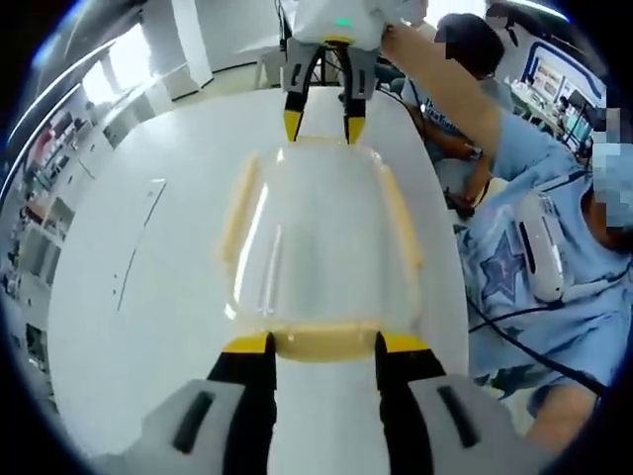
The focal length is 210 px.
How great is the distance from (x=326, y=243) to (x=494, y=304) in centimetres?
29.2

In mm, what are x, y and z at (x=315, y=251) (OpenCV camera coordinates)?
(-8, 18, 237)

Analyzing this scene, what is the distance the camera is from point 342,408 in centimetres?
17.6

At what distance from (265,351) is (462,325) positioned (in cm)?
25.9

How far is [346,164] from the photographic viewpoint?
260mm

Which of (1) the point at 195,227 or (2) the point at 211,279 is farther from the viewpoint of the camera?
(1) the point at 195,227

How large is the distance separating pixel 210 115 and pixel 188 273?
1.705 feet

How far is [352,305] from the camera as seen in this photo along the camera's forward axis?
0.228 m

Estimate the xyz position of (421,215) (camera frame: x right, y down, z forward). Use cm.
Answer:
(15.6, -3.3, 29.9)

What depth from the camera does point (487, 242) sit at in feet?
0.965

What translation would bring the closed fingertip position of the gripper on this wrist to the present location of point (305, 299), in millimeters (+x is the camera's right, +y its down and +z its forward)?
(-17, 22, 107)

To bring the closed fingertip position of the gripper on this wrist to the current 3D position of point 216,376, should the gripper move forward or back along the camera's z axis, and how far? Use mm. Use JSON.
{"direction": "back", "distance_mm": 63}

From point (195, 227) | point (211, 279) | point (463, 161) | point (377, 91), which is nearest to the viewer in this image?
point (211, 279)

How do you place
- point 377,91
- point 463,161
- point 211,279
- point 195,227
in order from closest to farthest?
point 211,279 < point 195,227 < point 377,91 < point 463,161

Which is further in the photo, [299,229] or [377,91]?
[377,91]

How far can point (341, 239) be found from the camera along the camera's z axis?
9.58 inches

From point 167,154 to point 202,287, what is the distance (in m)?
0.418

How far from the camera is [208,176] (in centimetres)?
35.5

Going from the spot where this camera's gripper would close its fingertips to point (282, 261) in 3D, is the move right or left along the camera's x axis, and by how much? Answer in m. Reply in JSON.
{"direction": "left", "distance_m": 0.042}

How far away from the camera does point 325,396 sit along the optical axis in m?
0.184

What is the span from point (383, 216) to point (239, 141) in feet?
1.168

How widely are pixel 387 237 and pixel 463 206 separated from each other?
47.5 centimetres

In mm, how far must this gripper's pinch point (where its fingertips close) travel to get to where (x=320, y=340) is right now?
18

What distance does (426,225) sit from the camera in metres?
0.290

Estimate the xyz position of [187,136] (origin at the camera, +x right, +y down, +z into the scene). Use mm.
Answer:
(-382, -284, 452)

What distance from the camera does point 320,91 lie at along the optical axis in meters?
0.532

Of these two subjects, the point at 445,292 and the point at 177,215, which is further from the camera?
the point at 177,215
